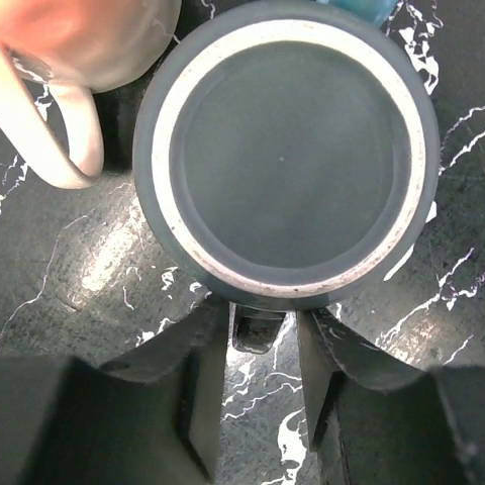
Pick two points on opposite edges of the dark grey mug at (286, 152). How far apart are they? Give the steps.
Physical size ≈ 8.5 cm
Opposite edges: (152, 230), (419, 77)
Apparent size = √((419 − 152)² + (230 − 77)²) = 308 px
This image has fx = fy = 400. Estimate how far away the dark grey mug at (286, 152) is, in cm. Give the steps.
Depth = focal length × physical size / apparent size = 400 × 8.5 / 308 = 11.0 cm
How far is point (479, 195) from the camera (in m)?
0.19
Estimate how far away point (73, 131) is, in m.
0.16
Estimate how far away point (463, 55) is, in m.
0.18
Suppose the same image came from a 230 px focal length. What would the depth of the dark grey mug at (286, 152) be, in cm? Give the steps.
Depth = focal length × physical size / apparent size = 230 × 8.5 / 308 = 6.3 cm
